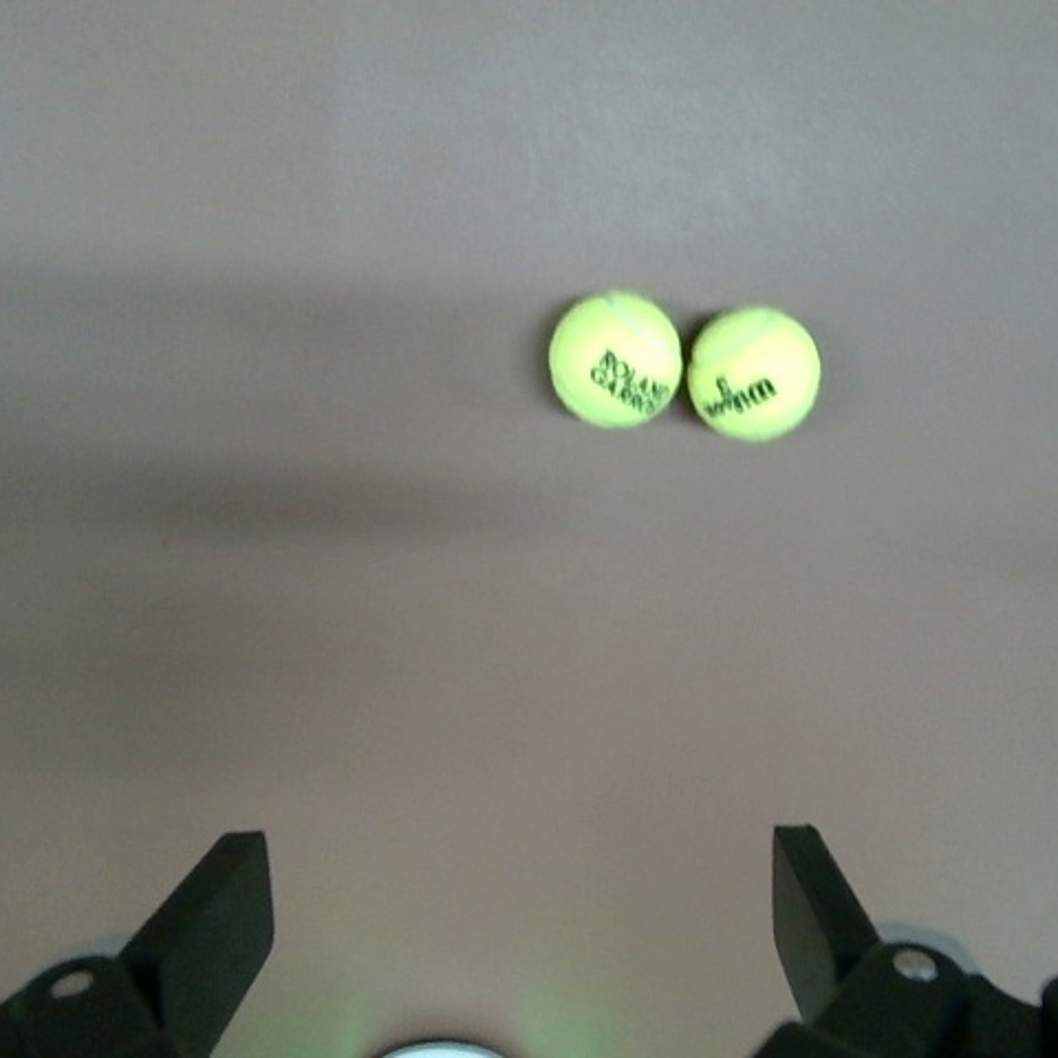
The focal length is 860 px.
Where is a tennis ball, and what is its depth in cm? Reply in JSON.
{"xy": [613, 351], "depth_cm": 40.7}
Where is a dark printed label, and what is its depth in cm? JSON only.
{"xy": [644, 395], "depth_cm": 41.8}
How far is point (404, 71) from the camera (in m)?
0.411
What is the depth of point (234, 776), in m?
0.532
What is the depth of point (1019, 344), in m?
0.488
